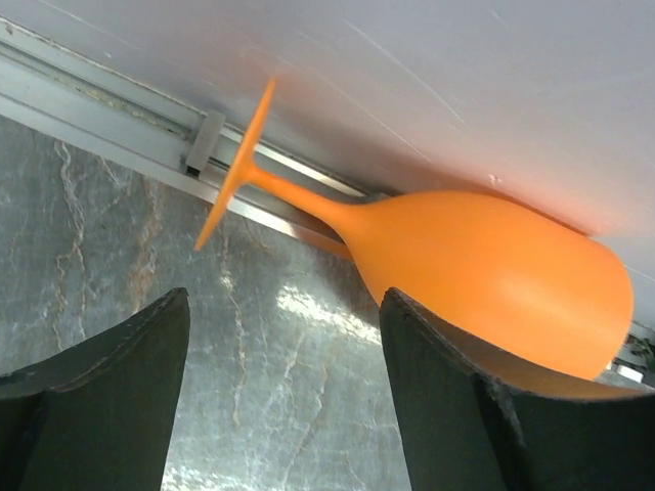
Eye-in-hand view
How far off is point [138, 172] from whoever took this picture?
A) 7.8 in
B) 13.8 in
A) 7.8 in
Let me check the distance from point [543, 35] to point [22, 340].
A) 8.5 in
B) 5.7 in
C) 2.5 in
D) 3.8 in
A) 8.5 in
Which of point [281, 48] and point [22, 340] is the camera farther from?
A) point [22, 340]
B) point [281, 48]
A) point [22, 340]
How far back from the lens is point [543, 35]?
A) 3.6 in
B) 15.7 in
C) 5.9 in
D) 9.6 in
A) 3.6 in
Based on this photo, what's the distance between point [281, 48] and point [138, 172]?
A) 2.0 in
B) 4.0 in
B) 4.0 in
